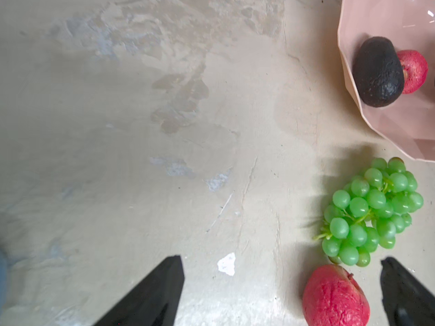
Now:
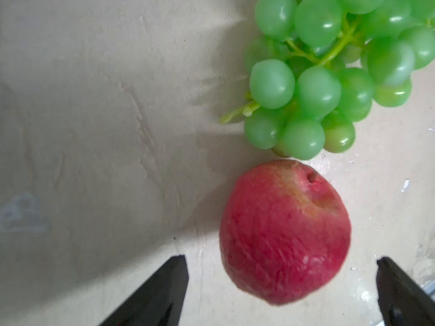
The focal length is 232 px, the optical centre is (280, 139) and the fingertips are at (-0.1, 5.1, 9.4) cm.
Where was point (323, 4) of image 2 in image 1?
[361, 202]
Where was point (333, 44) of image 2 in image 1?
[363, 215]
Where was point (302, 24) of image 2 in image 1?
[352, 207]
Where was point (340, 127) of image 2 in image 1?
[363, 253]
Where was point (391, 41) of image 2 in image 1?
[385, 219]
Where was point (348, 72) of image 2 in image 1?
[368, 228]
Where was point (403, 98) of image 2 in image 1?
[392, 245]
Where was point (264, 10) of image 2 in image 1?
[337, 197]
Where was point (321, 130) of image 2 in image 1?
[357, 252]
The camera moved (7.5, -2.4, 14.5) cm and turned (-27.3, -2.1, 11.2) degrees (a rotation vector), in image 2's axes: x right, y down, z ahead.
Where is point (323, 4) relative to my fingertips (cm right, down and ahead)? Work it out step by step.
In image 1: (361, 202)
Lens distortion: small, but non-square pixels can throw off triangulation
Estimated depth: about 8.4 cm
Right of the camera: about 1.6 cm
Down from the camera: about -4.6 cm
From the fingertips = (right, down, depth) - fingertips = (1.6, -4.6, 8.4) - (-0.1, 5.1, 9.4) = (1.7, -9.7, -1.0) cm
If I closed now, would that point be between the fingertips? no
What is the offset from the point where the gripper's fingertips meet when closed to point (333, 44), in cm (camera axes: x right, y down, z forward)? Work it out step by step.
In image 1: (363, 215)
Lens distortion: small
With the camera's turn undone = (363, 215) rotated by (27.3, 2.1, -11.2) degrees = (373, 84)
Shift in x = 373 - 333 = 40 px
Pixels from centre = 373 - 280 = 93 px
Depth = (focal length * move right - pixels from centre * move ahead) / shift = (232 * 7.5 - 93 * 14.5) / 40 = (1740 - 1348.5) / 40 = 391.5 / 40 = 9.8 cm
Right of the camera: about 2.3 cm
Down from the camera: about -3.8 cm
From the fingertips = (right, down, depth) - fingertips = (2.3, -3.8, 9.8) - (-0.1, 5.1, 9.4) = (2.4, -8.9, 0.4) cm
If I closed now, would that point be between the fingertips? no
